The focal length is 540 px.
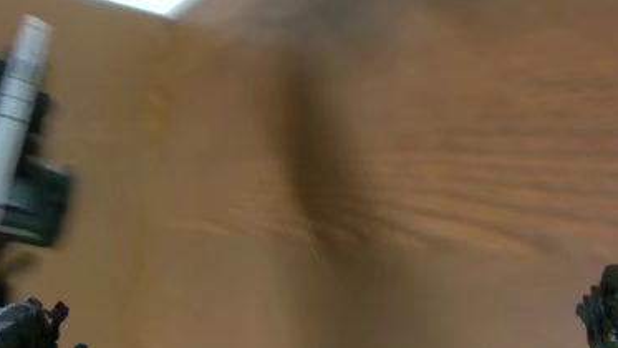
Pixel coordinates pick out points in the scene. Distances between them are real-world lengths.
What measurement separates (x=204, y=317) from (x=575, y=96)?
1.651ft

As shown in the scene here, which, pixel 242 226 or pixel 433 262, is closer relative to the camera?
pixel 433 262

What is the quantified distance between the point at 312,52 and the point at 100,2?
464 mm

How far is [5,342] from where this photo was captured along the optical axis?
0.279ft

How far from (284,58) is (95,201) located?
42.0 centimetres

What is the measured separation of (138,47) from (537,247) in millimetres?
714

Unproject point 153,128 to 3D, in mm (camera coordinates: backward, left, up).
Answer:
(-860, 251, 74)

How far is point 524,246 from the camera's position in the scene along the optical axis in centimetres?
33.0

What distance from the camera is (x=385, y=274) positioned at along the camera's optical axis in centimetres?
42.4

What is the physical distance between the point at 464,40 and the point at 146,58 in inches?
24.24

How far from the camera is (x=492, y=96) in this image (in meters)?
0.35

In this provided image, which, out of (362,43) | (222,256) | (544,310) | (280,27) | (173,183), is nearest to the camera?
(544,310)

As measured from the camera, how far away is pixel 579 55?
30.9 centimetres

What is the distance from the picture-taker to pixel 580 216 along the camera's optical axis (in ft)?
0.99

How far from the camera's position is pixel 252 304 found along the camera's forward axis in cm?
57.8

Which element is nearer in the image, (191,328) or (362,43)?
(362,43)

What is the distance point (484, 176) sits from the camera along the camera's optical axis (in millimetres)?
356

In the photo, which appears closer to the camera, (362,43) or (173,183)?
(362,43)

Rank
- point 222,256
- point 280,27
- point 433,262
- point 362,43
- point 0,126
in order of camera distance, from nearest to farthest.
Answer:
point 0,126, point 433,262, point 362,43, point 280,27, point 222,256

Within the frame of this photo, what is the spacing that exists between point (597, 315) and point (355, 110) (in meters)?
0.39

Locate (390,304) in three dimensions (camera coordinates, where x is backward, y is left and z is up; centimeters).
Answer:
(-41.6, -6.1, -9.8)

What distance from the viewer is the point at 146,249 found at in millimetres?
849

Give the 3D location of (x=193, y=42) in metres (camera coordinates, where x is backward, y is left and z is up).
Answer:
(-0.782, 0.172, 0.195)
